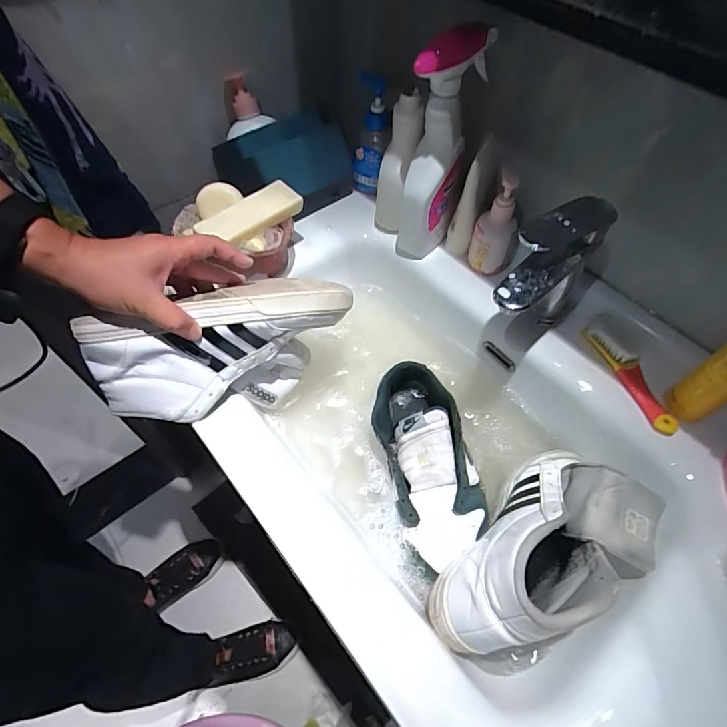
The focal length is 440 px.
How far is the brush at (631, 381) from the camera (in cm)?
51.5
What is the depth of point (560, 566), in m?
0.366
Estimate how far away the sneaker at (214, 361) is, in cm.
48.9
